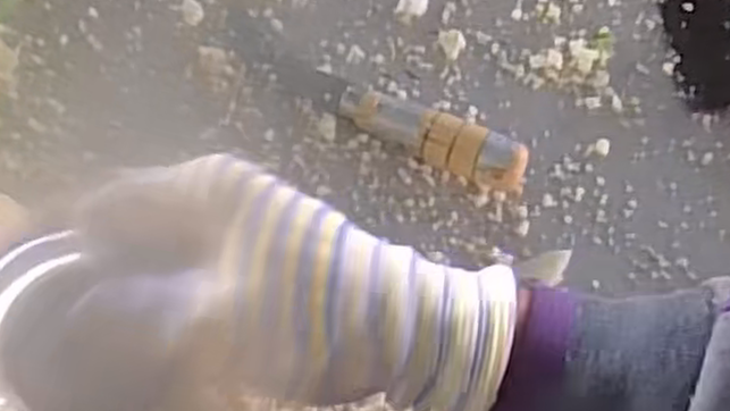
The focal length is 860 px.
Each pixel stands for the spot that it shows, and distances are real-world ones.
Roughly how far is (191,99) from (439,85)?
130mm

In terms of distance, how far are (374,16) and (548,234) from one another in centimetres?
15.4

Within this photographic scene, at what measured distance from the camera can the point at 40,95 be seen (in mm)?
435

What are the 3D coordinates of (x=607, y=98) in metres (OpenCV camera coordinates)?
(0.127, -0.056, 0.453)

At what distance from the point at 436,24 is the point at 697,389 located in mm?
285

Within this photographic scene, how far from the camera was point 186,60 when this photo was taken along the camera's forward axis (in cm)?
45.0

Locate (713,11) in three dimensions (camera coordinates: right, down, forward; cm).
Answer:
(19.2, -10.7, 47.8)

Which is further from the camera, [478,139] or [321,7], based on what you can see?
[321,7]

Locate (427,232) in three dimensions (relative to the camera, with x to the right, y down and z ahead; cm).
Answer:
(3.0, 1.3, 41.7)

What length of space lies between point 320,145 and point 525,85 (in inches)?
4.53

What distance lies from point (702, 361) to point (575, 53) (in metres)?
0.262

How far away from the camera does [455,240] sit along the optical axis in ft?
1.359

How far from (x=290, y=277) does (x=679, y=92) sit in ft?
0.983

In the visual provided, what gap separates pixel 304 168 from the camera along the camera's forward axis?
42.6 cm

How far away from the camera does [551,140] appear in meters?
0.443

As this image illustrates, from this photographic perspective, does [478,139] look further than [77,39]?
No

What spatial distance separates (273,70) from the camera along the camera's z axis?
0.448 m

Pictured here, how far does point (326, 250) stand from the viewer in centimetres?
24.3

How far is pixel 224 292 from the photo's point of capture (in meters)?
0.235

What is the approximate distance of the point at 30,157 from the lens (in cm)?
41.8
